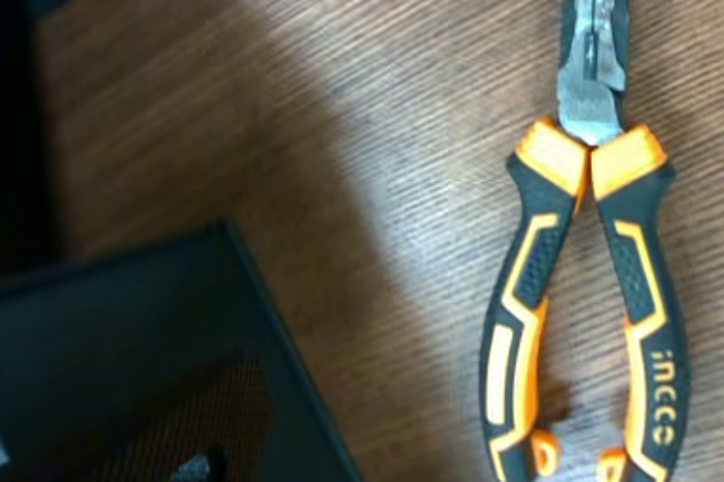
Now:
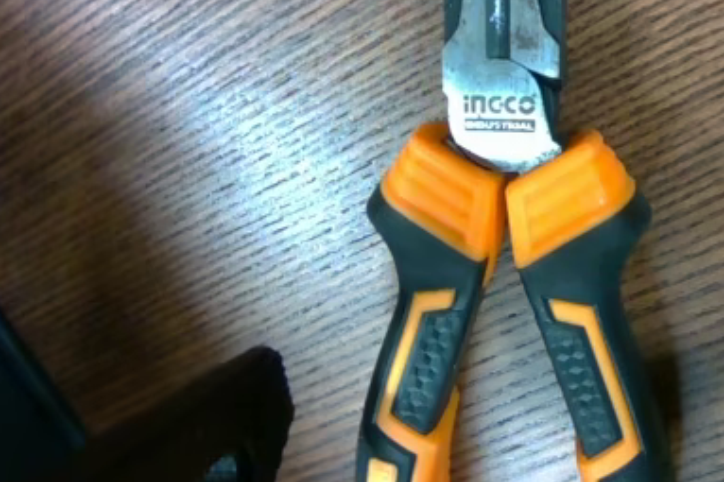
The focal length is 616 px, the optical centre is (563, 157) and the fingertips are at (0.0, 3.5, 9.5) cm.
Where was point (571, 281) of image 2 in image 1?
[628, 209]
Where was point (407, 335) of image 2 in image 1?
[526, 242]
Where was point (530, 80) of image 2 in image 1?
[608, 91]
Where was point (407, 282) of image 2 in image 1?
[528, 209]
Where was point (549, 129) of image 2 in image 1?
[617, 120]
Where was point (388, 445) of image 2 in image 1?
[508, 315]
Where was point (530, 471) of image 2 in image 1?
[591, 360]
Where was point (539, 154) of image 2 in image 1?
[611, 134]
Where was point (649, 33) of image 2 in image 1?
[677, 68]
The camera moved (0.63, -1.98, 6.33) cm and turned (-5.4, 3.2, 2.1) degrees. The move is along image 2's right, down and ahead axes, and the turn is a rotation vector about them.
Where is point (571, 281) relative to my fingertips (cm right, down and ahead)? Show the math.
In image 1: (628, 209)
Lens distortion: small
With the camera's turn undone = (628, 209) rotated by (5.4, -3.2, -2.1) degrees = (594, 149)
Parallax in y = 149 - 281 = -132 px
Pixels from centre = 149 - 157 = -8 px
Depth = (focal length * move down - pixels from centre * move ahead) / parallax = (616 * (-1.98) - (-8) * 6.33) / (-132) = (-1219.68 - (-50.64)) / (-132) = -1169.04 / (-132) = 8.9 cm
Right of the camera = (x - centre x) * depth / focal length = (571 - 563) * 8.9 / 616 = 0.1 cm
Down from the camera = (y - centre y) * depth / focal length = (281 - 157) * 8.9 / 616 = 1.8 cm
From the fingertips = (right, down, depth) - fingertips = (0.1, 1.8, 8.9) - (0.0, 3.5, 9.5) = (0.1, -1.7, -0.6) cm
Between the fingers? maybe
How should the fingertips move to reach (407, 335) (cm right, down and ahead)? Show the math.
In image 1: (526, 242)
Lens distortion: small
With the camera's turn undone = (526, 242) rotated by (5.4, -3.2, -2.1) degrees = (494, 186)
Parallax in y = 186 - 335 = -149 px
Pixels from centre = 186 - 157 = 29 px
Depth = (focal length * move down - pixels from centre * move ahead) / parallax = (616 * (-1.98) - 29 * 6.33) / (-149) = (-1219.68 - 183.57) / (-149) = -1403.25 / (-149) = 9.4 cm
Right of the camera = (x - centre x) * depth / focal length = (407 - 563) * 9.4 / 616 = -2.4 cm
Down from the camera = (y - centre y) * depth / focal length = (335 - 157) * 9.4 / 616 = 2.7 cm
From the fingertips = (right, down, depth) - fingertips = (-2.4, 2.7, 9.4) - (0.0, 3.5, 9.5) = (-2.4, -0.8, -0.1) cm
Between the fingers? maybe
